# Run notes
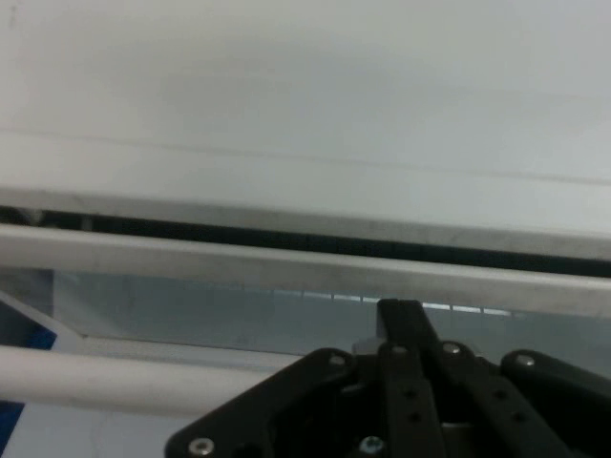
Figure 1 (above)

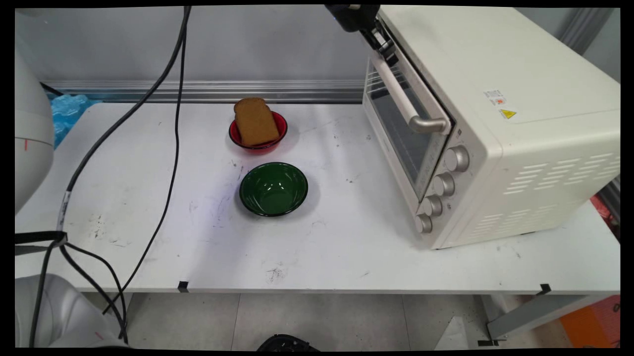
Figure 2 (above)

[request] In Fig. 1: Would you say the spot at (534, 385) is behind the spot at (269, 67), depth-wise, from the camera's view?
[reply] no
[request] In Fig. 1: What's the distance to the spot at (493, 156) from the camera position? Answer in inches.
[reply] ~7.8 inches
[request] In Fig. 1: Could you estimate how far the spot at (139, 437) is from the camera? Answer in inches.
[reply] ~18.8 inches
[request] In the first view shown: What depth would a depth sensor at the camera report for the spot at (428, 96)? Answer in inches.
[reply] ~8.1 inches
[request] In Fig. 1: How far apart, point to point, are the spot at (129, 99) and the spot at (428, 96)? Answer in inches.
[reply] ~4.1 inches
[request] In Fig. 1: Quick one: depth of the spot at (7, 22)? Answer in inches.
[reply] ~8.5 inches
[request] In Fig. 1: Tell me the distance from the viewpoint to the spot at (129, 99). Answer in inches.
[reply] ~8.0 inches
